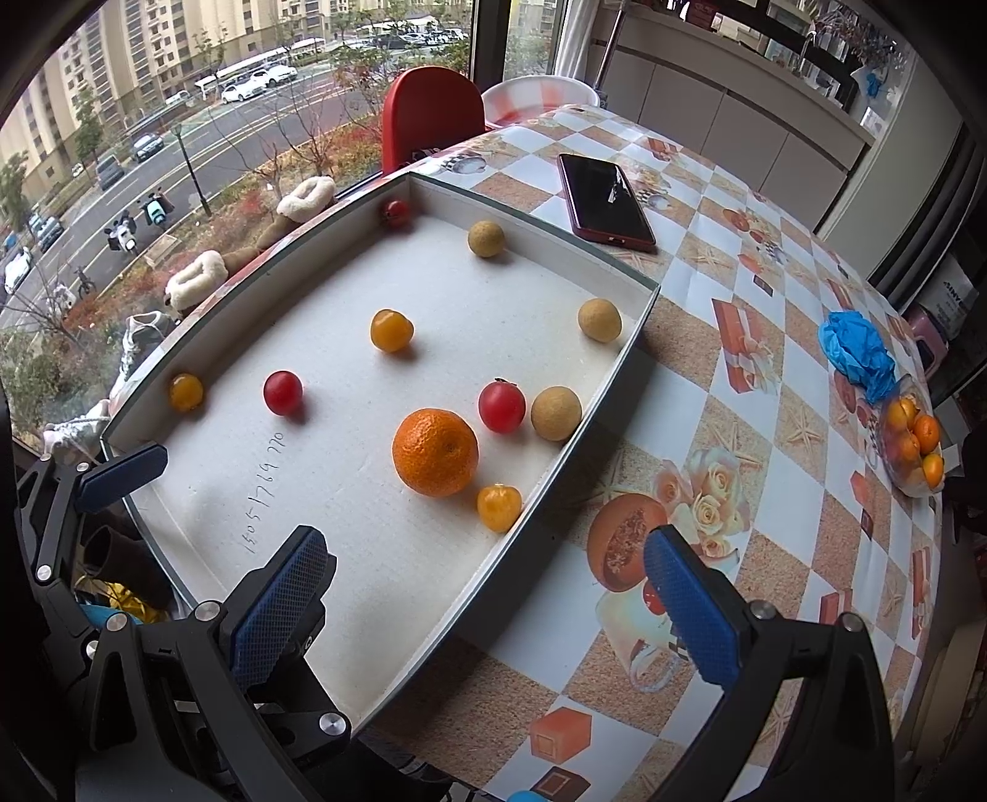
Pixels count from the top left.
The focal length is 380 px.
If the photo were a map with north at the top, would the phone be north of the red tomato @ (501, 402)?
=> yes
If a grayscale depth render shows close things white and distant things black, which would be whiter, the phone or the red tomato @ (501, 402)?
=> the red tomato
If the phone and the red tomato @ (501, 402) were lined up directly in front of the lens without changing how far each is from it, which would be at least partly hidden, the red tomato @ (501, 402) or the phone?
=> the phone
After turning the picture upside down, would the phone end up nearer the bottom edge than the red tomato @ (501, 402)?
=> yes
